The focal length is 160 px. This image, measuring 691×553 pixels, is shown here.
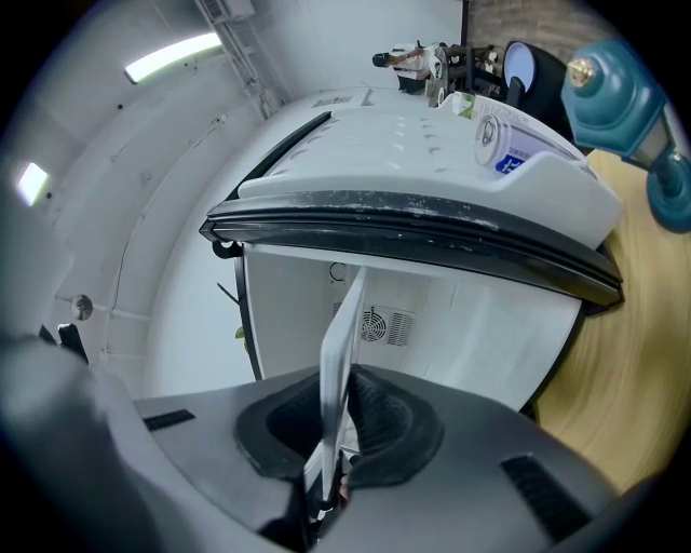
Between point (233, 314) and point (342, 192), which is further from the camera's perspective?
point (233, 314)

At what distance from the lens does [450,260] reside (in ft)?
0.313

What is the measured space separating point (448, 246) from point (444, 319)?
0.302 m

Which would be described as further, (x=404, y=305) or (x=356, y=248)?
(x=404, y=305)

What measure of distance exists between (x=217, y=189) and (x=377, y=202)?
1.987 metres

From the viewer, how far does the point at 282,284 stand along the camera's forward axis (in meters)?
0.251

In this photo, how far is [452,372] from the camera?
0.335 m

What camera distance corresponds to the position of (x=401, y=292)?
13.39 inches

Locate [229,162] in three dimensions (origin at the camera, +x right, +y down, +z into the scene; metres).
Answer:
(-1.400, -1.439, 1.432)

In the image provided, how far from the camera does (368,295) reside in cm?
36.4

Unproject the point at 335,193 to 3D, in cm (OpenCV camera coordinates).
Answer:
(-0.7, -5.9, 10.1)

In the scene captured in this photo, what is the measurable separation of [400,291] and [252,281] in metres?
0.280

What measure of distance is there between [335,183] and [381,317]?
12.34 inches

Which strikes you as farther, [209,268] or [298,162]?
[209,268]

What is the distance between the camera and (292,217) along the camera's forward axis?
0.107 meters

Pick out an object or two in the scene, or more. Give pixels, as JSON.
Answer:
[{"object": "can", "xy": [498, 142]}]

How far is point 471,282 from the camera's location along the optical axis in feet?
0.409

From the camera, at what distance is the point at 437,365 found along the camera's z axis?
0.350 meters
